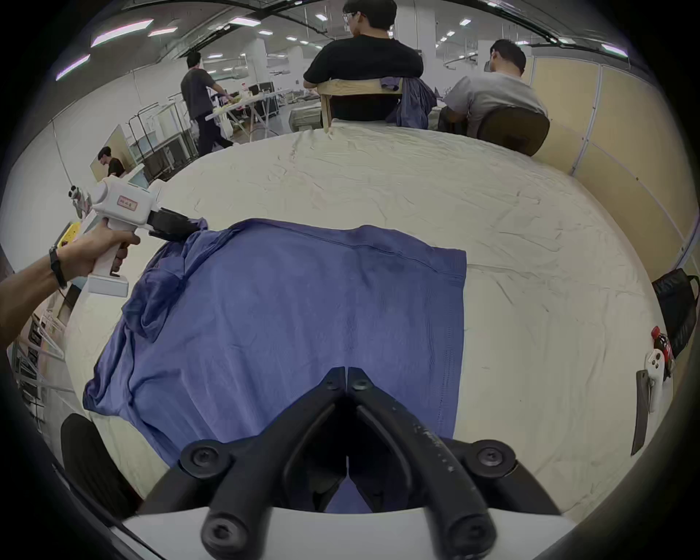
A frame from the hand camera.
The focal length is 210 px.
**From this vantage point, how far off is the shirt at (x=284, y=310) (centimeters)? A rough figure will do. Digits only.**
21

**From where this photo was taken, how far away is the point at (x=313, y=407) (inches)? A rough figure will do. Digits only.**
3

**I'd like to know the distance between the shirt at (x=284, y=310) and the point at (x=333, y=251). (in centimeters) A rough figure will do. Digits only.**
10

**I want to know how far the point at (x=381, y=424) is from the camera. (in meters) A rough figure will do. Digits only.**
0.06

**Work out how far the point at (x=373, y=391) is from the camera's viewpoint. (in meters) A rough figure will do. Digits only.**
0.08

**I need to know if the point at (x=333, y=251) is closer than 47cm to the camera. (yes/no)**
yes

